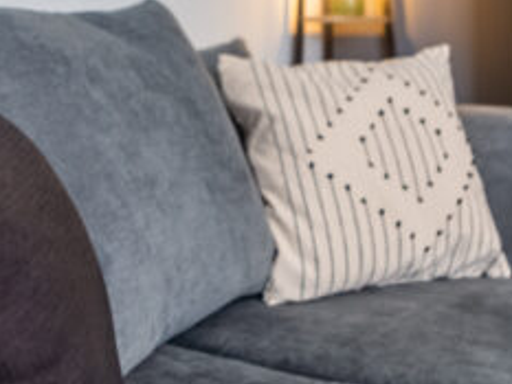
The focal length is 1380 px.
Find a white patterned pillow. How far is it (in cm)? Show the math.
Pixel: (363, 174)
Opposite edges: (220, 58), (504, 277)
Apparent size = sqrt((504 - 220)**2 + (277 - 58)**2) = 359 px
True size ~ 57.0 cm
Depth = focal length * true size / apparent size = 1380 * 57.0 / 359 = 219.1 cm
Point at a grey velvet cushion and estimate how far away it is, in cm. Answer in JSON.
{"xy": [110, 143], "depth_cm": 184.4}
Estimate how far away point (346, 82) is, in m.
2.260
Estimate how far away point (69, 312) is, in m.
1.361
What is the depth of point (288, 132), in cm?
218.2
